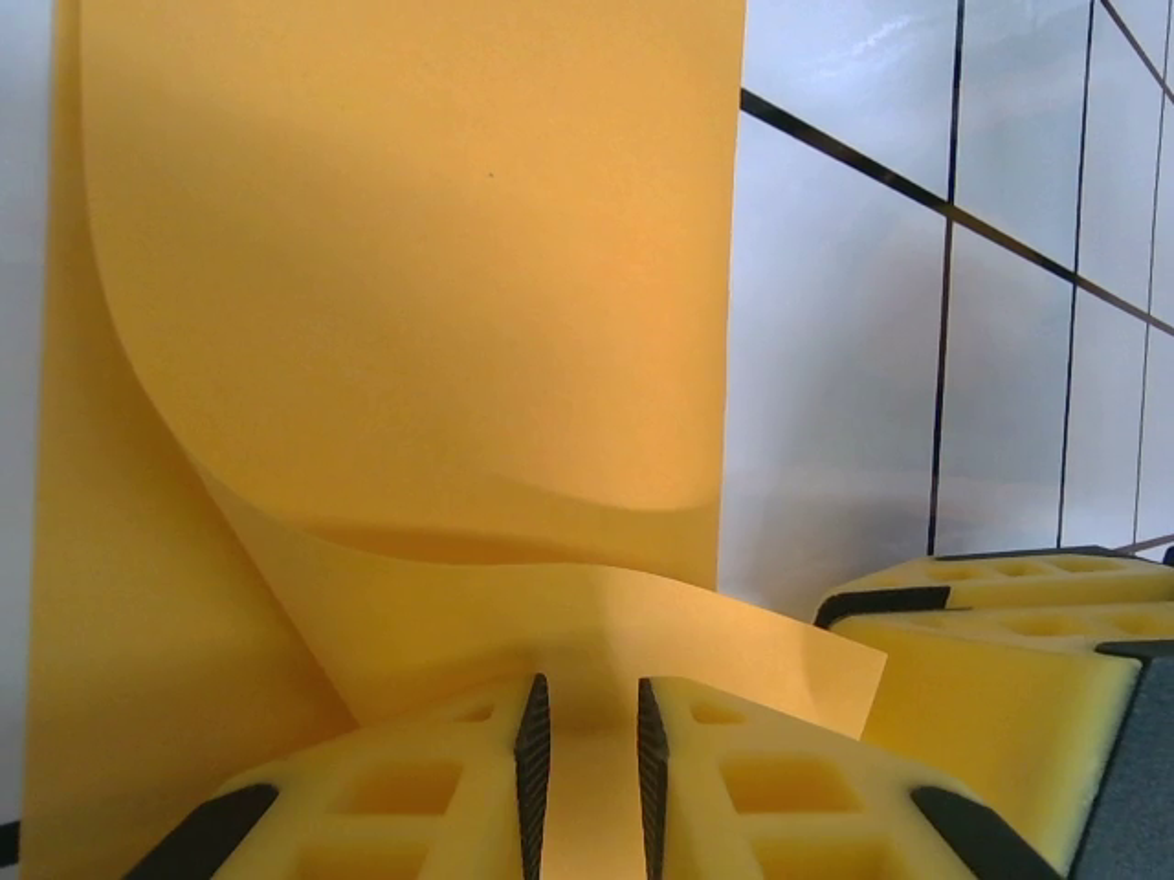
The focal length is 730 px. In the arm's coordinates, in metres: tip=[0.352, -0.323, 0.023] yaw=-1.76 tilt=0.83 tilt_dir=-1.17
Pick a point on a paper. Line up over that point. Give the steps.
Paper: pixel (397, 255)
Going straight down, the gripper lands at: (562, 694)
Gap right in the image ≈ -0.020 m
Gap up in the image ≈ 0.057 m
Image right, in the arm's axes = (cos(yaw), sin(yaw)) = (cos(-1.76), sin(-1.76)) = (-0.188, -0.982)
Image up, in the arm's axes = (-sin(yaw), cos(yaw)) = (0.982, -0.188)
Move = gap right × image right + gap up × image up = -0.020 × (-0.188, -0.982) + 0.057 × (0.982, -0.188) = (0.060, 0.009) m
Goal = tip + move = (0.352, -0.323) + (0.060, 0.009) = (0.412, -0.314) m
Distance to move = √(0.060² + 0.009²) = 0.061 m
Already lined up (within 0.02 m)? 0.061 ≥ 0.02, so no
